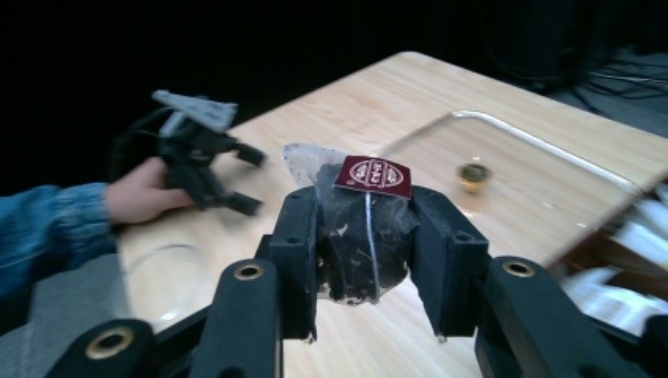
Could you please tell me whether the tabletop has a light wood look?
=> Yes, the tabletop has a light wood look.
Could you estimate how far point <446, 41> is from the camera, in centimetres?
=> 159.3
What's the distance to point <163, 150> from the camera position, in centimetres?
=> 37.2
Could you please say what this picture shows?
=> A black gripper is holding what looks like a tea bag with a maroon tag above a light wooden table, while a person's hand holds another gripper-like device nearby.
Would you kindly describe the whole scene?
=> In the foreground, a black gripper holds a dark-filled, translucent bag with a string and a maroon tag. Behind it is a light wooden table with a clear tray holding a small gold-coloured object, and a clear round item sits near the left edge. On the left, a hand in a blue sleeve holds another black device with jaws, and the background is mostly dark.
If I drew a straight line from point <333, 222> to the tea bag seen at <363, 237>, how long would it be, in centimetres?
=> 0.9
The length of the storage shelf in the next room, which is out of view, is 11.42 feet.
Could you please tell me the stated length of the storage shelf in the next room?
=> The storage shelf is stated to be 11.42 feet long.
